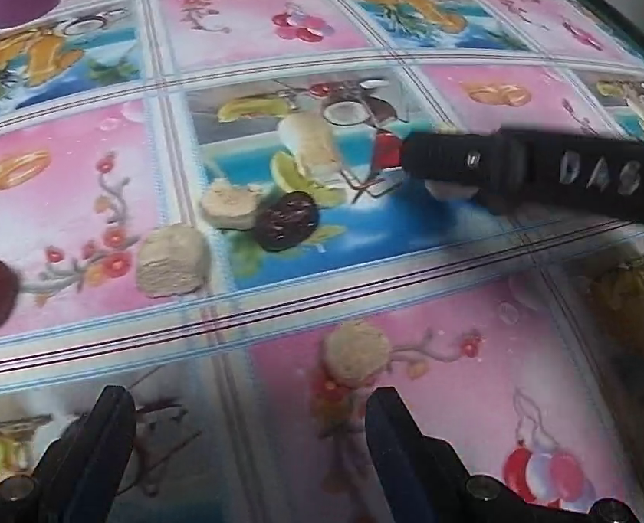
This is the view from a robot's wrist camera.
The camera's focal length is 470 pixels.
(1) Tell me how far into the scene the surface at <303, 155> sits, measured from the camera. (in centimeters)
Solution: It's about 22.1 cm away.
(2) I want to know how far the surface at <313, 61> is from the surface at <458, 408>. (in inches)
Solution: They're about 8.3 in apart.
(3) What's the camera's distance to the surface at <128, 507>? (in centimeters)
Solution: I'd say 12.5 cm.
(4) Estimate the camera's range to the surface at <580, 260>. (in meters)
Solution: Close to 0.207 m.
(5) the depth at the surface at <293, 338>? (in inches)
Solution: 6.6 in.
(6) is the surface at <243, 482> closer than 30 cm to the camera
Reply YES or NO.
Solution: YES
